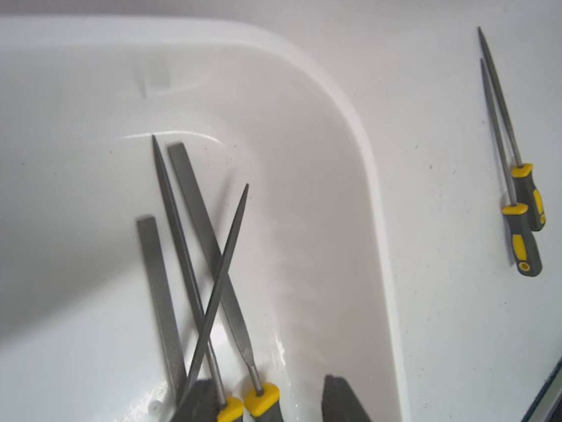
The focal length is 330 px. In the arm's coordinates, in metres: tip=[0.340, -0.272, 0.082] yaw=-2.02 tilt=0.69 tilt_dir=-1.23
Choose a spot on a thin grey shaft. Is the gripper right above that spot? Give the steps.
Thin grey shaft: at (197, 210)
Going straight down, the gripper lands at: (169, 305)
Error right in the image ~ 0.013 m
Error up in the image ~ 0.041 m
Image right, in the arm's axes = (cos(yaw), sin(yaw)) = (cos(-2.02), sin(-2.02)) = (-0.434, -0.901)
Image up, in the arm's axes = (-sin(yaw), cos(yaw)) = (0.901, -0.434)
Move = error right * image right + error up * image up = 0.013 * (-0.434, -0.901) + 0.041 * (0.901, -0.434) = (0.031, -0.030) m
Goal = tip + move = (0.340, -0.272) + (0.031, -0.030) = (0.371, -0.302) m
Length of the move = sqrt(0.031**2 + (-0.030)**2) = 0.043 m
Lined up (within 0.02 m)? 0.043 >= 0.02, so no
